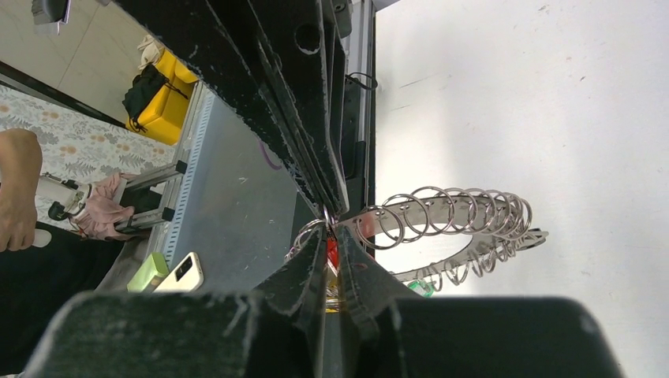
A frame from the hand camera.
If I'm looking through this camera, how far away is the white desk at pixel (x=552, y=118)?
15.6 inches

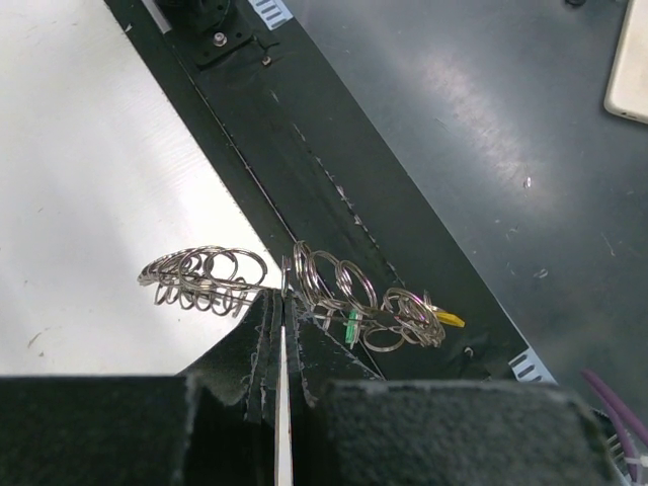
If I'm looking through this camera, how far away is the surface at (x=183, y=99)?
17.3 inches

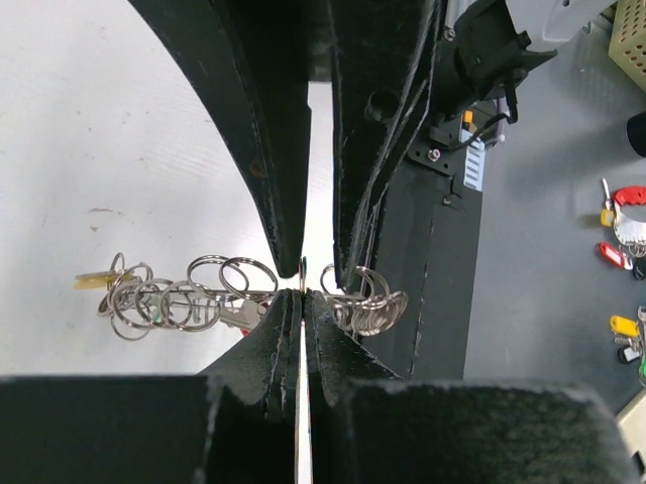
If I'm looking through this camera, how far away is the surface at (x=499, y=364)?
19.6 inches

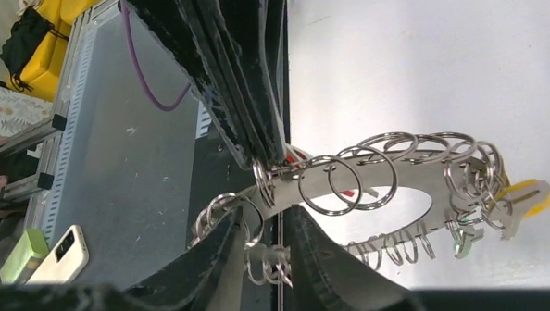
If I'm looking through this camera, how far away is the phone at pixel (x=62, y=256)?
24.4 inches

